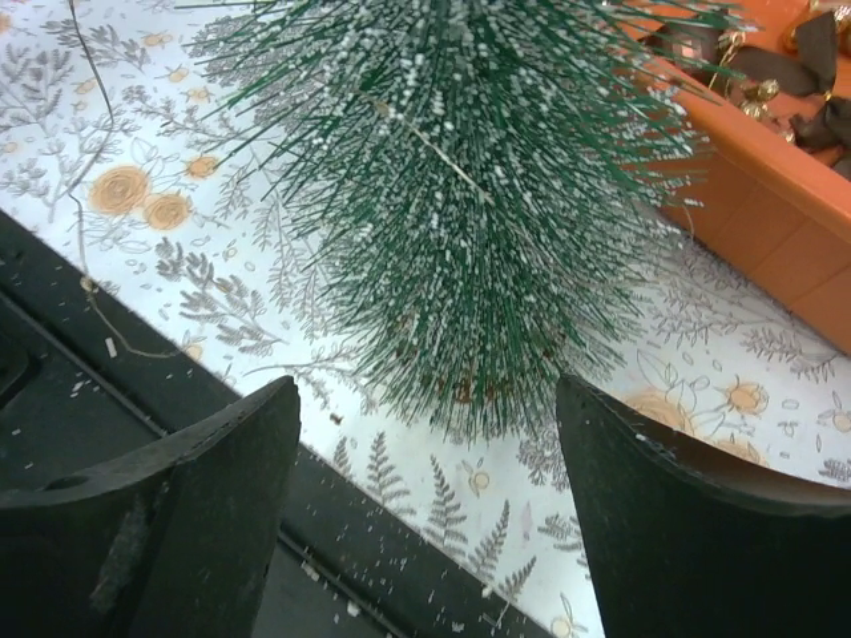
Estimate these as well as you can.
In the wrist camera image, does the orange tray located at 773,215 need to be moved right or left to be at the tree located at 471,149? left
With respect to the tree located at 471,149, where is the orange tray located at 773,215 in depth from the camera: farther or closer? farther
